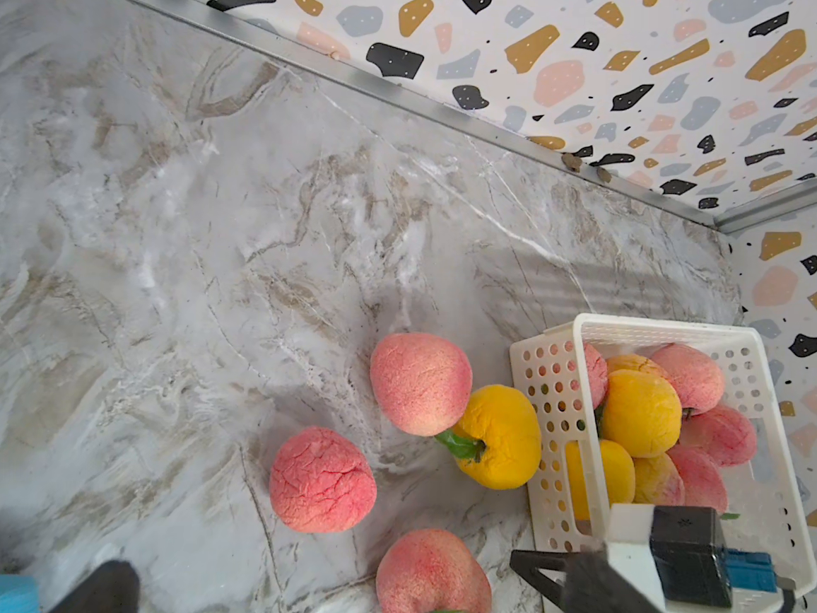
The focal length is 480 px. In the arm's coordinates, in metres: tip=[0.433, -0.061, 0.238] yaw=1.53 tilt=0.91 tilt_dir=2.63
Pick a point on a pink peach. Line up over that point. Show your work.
Pink peach: pixel (324, 493)
Spot straight below the gripper: (161, 510)
Gap right in the picture: about 0.079 m
Gap up in the picture: about 0.009 m
Picture right, in the arm's axes = (cos(yaw), sin(yaw)) = (cos(1.53), sin(1.53)) = (0.041, 0.999)
Picture up, in the arm's axes = (-sin(yaw), cos(yaw)) = (-0.999, 0.041)
Move = gap right * picture right + gap up * picture up = 0.079 * (0.041, 0.999) + 0.009 * (-0.999, 0.041) = (-0.006, 0.079) m
New position = tip + move = (0.433, -0.061) + (-0.006, 0.079) = (0.427, 0.018) m
Length of the move = sqrt((-0.006)^2 + 0.079^2) = 0.079 m
Lined up to begin with (within 0.02 m)? 0.079 >= 0.02, so no
